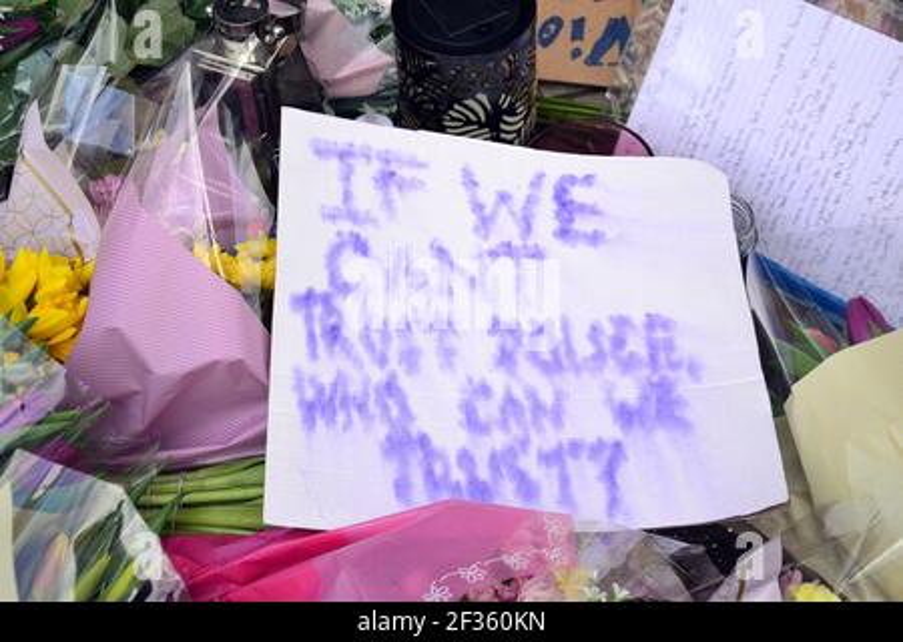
the depth at the florist paper wrap at (380, 558)?
About 0.891m.
Range to the handwritten note with blue ink at (510, 336)?
About 0.998m.
The plastic flower wrap at (187, 279) to the handwritten note with blue ink at (510, 336), how far?
About 0.195m.
Okay, and how long is the handwritten note with blue ink at (510, 336)?
About 0.299m.
